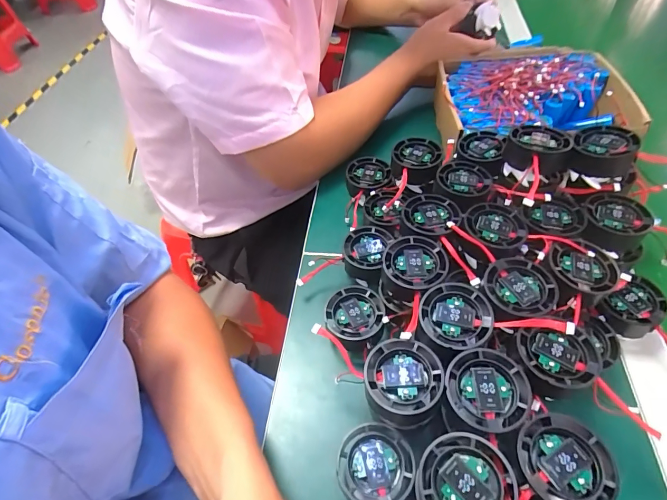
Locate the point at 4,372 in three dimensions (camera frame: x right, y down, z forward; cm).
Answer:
(-15.8, 5.9, 18.4)

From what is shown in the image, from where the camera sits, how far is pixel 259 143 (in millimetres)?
424

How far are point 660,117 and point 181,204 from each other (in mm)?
1288

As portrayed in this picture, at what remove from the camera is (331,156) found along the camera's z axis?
18.55 inches

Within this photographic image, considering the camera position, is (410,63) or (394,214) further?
(410,63)

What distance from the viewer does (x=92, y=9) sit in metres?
2.207

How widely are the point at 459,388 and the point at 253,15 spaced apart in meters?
0.367

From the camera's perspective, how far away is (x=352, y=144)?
474mm

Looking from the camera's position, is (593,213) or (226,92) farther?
(226,92)

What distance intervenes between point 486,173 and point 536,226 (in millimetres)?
72

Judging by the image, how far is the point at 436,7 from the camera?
0.595 m

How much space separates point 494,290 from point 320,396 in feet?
0.563

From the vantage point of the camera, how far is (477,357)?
26.5 cm

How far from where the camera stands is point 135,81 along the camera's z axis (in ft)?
1.596

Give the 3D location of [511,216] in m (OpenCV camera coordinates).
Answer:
(0.158, -0.030, 0.339)

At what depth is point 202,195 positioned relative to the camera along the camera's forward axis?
23.34 inches

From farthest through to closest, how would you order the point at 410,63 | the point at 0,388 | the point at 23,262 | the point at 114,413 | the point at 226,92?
the point at 410,63, the point at 226,92, the point at 114,413, the point at 23,262, the point at 0,388

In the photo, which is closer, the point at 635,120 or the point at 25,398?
the point at 25,398

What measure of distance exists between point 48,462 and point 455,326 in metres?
0.255

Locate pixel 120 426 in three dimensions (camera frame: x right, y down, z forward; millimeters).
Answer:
(-137, 114, 246)

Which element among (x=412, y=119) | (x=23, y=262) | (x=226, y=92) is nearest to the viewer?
(x=23, y=262)

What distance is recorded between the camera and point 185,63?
38.6 cm

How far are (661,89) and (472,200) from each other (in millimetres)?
1069
